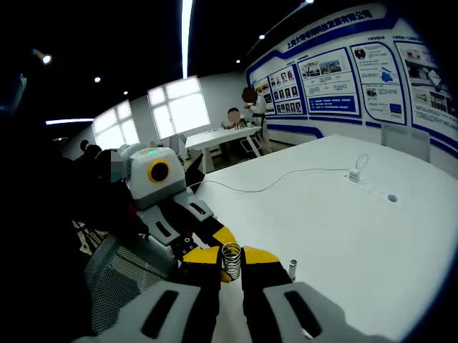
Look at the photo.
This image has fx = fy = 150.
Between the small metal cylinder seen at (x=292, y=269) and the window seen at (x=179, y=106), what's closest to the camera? the small metal cylinder
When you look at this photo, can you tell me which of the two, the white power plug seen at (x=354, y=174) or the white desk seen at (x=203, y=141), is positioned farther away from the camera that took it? the white desk
